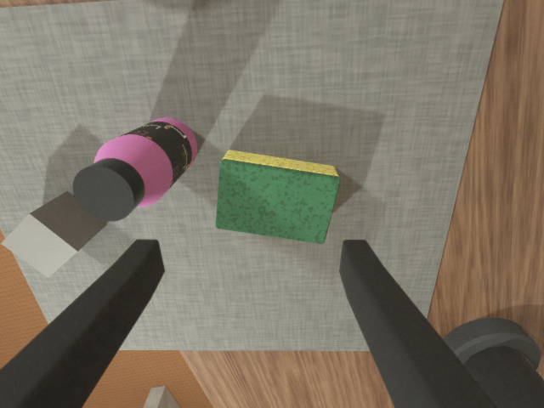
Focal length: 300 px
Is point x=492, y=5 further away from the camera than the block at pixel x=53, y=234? Nope
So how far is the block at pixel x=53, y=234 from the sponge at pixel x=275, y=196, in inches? 6.7 in
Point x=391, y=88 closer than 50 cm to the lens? Yep
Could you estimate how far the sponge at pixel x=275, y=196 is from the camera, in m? 0.216 m
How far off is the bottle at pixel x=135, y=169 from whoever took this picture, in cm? 15.5 cm
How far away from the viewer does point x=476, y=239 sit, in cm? 26.0 cm
